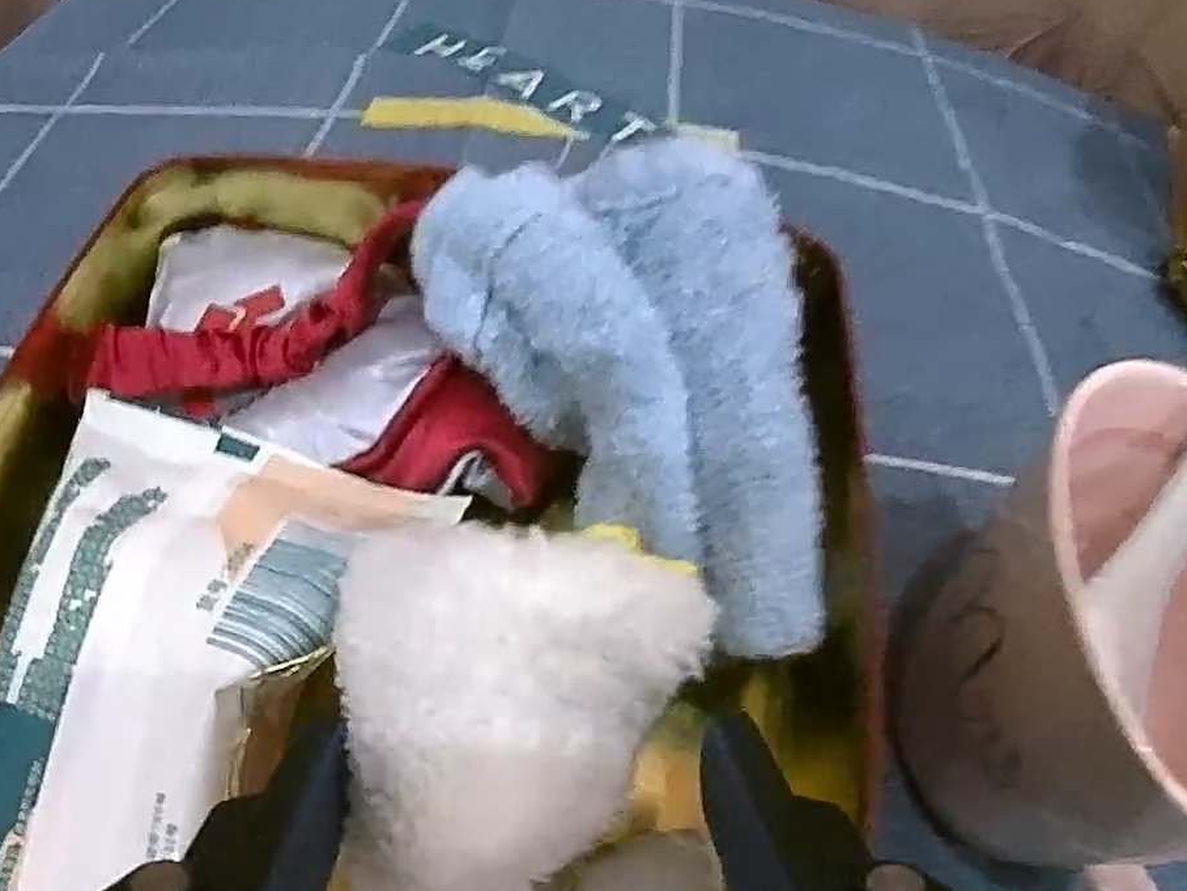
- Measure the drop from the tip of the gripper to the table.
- 3.6 centimetres.
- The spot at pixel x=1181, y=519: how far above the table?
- 5.9 centimetres.
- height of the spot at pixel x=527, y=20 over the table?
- 0.0 centimetres.
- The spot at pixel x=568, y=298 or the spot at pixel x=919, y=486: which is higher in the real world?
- The spot at pixel x=568, y=298.
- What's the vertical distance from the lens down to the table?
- 16.7 centimetres.
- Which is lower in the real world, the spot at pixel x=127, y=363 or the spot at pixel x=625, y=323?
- The spot at pixel x=127, y=363.
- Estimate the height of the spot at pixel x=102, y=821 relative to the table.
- 4.3 centimetres.
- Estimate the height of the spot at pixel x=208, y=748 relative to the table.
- 4.8 centimetres.
